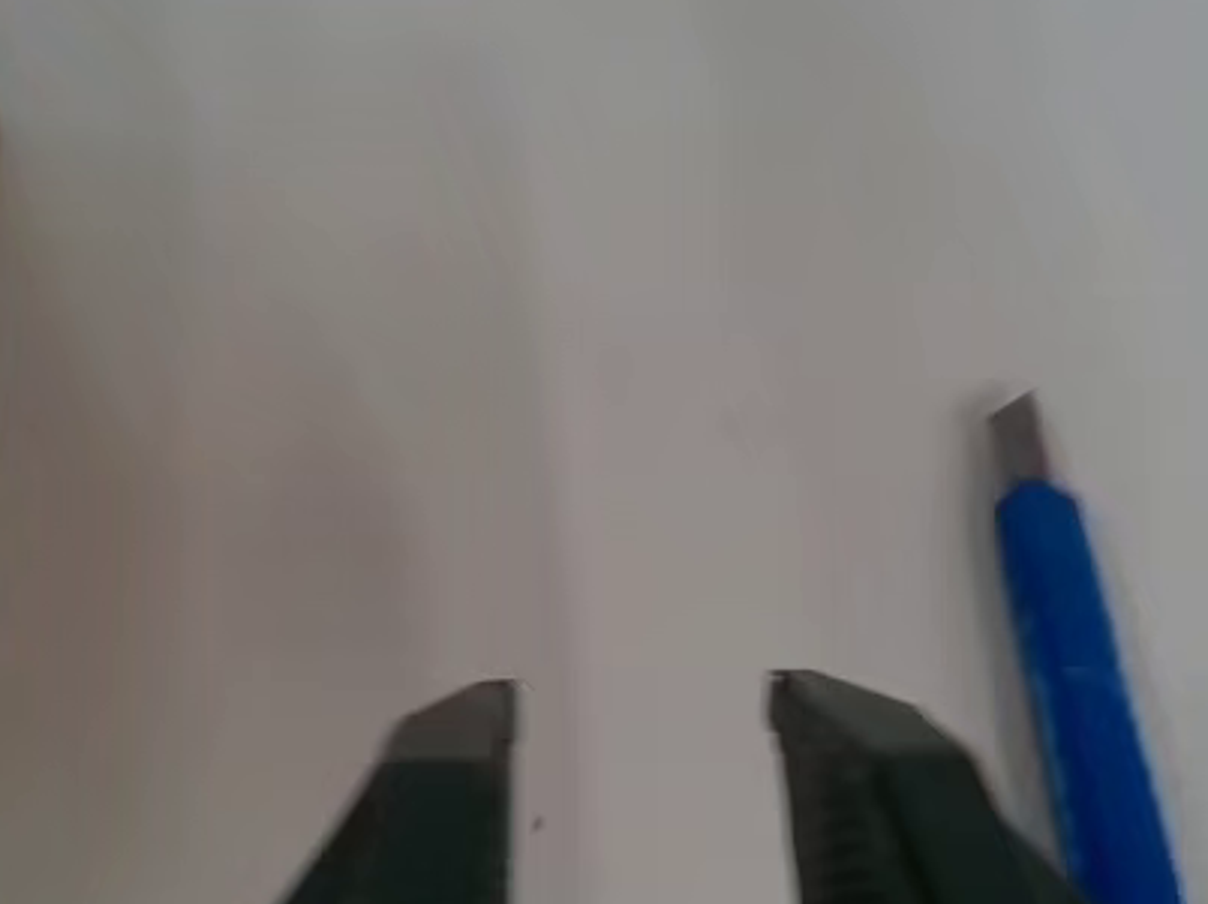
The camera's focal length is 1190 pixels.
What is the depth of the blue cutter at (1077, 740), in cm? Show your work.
Actual size: about 1.5 cm
Edges: (1036, 751), (1141, 724)
Size in the image = sqrt((1141 - 1036)^2 + (751 - 724)^2) = 108 px
Distance from the camera = focal length * actual size / size in the image = 1190 * 1.5 / 108 = 16.5 cm
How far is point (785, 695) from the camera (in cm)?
9.3
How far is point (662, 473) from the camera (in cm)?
17.7
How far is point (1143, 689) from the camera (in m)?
0.173
